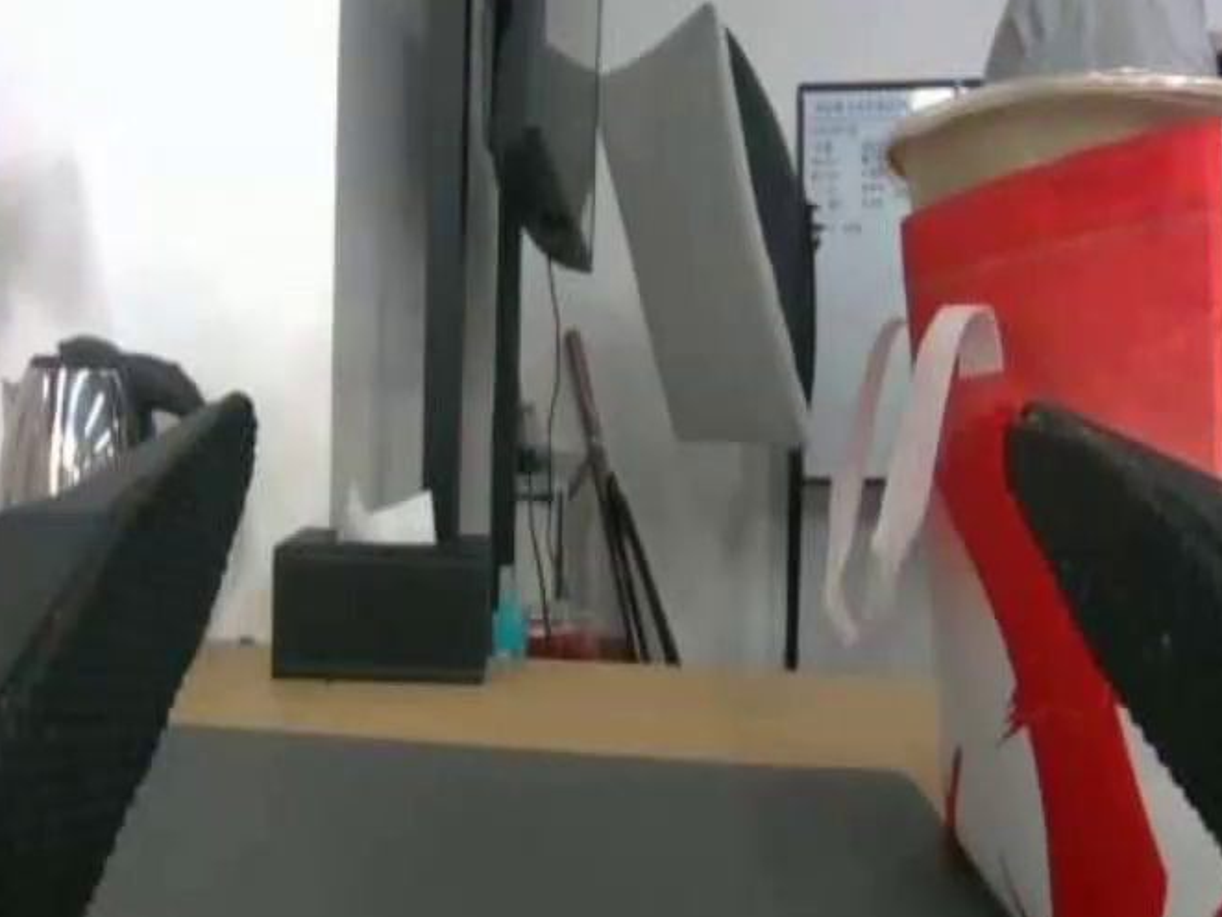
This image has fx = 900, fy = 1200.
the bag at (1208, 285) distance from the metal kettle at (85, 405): 0.864 meters.
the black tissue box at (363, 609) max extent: 0.202 meters.
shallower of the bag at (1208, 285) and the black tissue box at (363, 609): The bag.
